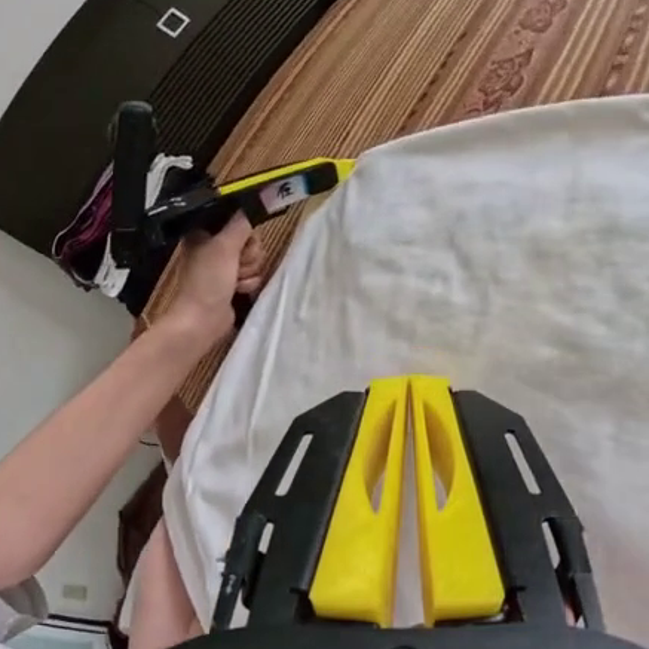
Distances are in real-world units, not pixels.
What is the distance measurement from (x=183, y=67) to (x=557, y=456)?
1599 mm

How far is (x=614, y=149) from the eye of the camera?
191 millimetres

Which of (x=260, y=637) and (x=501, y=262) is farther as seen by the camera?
(x=501, y=262)

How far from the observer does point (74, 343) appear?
1.590 m

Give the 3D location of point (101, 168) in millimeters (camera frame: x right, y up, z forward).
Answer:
(-777, 520, 1301)

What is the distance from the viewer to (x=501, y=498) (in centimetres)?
7.1

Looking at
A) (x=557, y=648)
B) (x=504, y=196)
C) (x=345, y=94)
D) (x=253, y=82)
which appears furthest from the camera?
(x=253, y=82)

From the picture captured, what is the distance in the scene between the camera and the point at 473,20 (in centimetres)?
41.9

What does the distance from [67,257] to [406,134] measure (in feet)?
2.722

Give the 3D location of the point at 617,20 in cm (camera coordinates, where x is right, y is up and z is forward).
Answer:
(23.0, 26.3, 23.9)

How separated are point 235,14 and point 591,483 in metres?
1.710

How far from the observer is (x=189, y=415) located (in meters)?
0.515

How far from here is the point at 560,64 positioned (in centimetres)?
27.0

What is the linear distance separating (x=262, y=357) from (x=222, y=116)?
1293 mm

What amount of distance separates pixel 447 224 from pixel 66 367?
1.790 m

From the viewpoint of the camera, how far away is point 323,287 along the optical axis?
36.8 centimetres

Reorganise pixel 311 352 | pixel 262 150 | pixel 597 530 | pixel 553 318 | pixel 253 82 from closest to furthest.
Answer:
pixel 597 530 → pixel 553 318 → pixel 311 352 → pixel 262 150 → pixel 253 82

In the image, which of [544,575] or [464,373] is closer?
[544,575]

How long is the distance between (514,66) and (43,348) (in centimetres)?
183.7

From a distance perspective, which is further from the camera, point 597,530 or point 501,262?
point 501,262

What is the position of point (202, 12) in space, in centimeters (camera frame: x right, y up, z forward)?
(-48.2, 108.6, 124.4)

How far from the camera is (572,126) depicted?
223 mm

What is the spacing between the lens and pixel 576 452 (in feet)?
0.495
